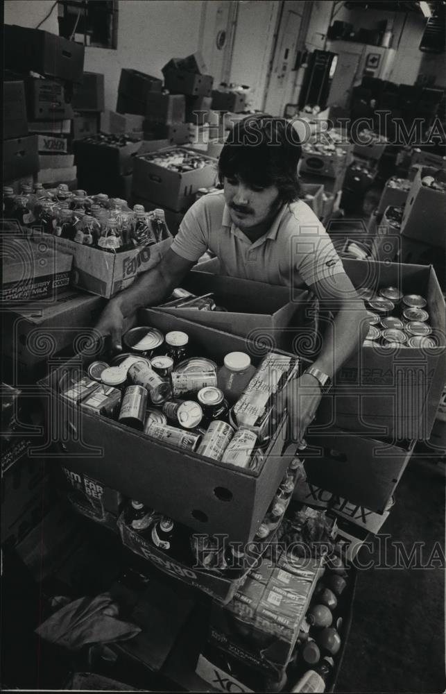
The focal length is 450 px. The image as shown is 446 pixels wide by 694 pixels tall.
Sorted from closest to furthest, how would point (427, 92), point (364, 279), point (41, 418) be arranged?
point (41, 418), point (364, 279), point (427, 92)

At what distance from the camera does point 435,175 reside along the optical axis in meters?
3.10

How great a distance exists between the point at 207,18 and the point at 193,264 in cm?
628

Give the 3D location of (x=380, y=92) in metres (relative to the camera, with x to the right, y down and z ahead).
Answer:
(3.93, -6.34, 11.13)

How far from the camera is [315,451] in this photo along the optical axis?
72.5 inches

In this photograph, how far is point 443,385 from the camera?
1.58m

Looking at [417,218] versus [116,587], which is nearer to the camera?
[116,587]

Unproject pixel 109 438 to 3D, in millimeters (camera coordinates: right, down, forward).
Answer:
(-302, 244, 1192)

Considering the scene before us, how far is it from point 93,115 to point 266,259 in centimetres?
333

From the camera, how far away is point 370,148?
656 centimetres

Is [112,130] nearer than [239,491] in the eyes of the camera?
No

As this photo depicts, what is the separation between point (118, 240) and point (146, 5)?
505 cm

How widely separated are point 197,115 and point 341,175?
1859 mm

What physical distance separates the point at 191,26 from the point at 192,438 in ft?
22.4

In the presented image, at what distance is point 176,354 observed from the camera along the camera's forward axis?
5.07 feet

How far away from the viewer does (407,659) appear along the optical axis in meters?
1.83

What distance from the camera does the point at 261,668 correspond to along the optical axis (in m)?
1.38

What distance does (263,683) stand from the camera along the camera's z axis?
4.71 feet

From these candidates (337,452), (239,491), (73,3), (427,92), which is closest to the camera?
(239,491)

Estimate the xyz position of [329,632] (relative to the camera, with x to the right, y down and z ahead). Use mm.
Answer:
(377, 1007, 1574)

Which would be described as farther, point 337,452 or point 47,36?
point 47,36

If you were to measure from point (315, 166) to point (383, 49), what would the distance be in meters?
10.7

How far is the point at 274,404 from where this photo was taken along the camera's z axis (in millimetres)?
1296
